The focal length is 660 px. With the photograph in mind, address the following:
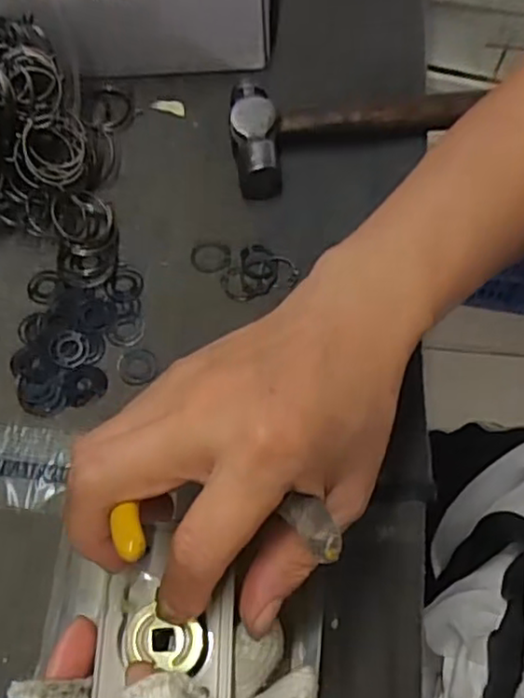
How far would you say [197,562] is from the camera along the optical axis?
196 mm

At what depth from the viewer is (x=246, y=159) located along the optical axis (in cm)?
41.1

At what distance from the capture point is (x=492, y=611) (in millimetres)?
336

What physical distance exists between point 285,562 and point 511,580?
182mm

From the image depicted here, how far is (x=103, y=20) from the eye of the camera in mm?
433

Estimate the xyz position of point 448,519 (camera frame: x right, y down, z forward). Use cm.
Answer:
(12.3, 11.5, 42.9)

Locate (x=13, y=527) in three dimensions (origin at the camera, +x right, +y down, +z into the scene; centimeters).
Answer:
(-12.5, 9.0, 31.2)

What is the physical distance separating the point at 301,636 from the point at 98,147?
0.319 metres

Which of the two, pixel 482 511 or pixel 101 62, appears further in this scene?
pixel 101 62

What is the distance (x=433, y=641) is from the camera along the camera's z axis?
13.56 inches

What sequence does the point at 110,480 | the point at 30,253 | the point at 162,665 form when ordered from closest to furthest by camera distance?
1. the point at 110,480
2. the point at 162,665
3. the point at 30,253

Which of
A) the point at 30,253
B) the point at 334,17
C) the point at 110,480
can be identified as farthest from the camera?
the point at 334,17

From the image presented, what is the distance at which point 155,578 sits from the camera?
0.239m

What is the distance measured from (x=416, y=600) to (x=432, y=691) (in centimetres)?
12.0

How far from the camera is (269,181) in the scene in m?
0.414

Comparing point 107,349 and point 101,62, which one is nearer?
point 107,349

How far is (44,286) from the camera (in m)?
0.390

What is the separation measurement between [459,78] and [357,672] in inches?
32.50

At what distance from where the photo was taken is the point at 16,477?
0.325m

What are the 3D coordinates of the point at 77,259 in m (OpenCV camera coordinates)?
(-0.107, -0.048, 0.393)

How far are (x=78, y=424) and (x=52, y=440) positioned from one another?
0.016 m

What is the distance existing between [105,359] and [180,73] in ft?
0.715
